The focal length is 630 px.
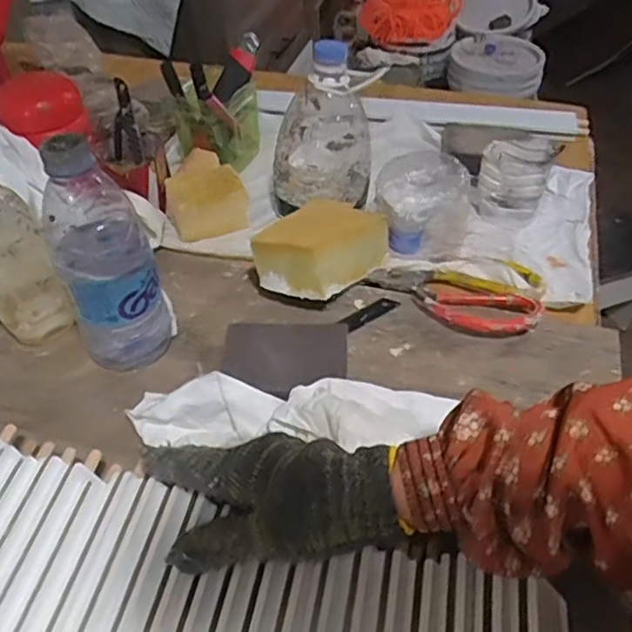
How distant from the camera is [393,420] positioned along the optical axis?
0.446 meters

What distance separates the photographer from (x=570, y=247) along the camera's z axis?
2.062 feet

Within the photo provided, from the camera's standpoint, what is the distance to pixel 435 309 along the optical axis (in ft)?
1.760

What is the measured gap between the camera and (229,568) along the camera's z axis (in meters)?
0.350

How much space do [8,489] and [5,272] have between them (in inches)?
6.65

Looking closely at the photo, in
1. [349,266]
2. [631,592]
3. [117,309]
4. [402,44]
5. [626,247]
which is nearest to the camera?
[631,592]

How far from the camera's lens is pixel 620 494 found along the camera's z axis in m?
0.308

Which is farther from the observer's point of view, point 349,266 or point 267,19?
point 267,19

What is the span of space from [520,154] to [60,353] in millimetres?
482

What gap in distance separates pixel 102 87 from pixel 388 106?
339mm

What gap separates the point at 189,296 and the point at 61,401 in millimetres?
142

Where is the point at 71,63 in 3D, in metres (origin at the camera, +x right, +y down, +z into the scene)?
(-0.301, -0.312, 0.771)

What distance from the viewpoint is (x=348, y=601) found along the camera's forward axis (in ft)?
1.136

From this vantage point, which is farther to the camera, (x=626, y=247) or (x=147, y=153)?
(x=626, y=247)

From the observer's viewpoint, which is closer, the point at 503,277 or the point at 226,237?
the point at 503,277

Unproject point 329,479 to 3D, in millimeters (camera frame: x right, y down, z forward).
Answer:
(7, 88, 337)

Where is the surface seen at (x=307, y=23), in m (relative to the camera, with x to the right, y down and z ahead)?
(-0.023, -0.795, 1.704)

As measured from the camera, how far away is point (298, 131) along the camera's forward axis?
25.71 inches

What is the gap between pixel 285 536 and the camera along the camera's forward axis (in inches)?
12.84

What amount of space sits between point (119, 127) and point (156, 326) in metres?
0.253

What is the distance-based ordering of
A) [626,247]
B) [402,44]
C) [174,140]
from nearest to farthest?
[174,140] < [626,247] < [402,44]

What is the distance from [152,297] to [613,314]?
4.681 feet

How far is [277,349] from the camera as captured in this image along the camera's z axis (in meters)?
0.500
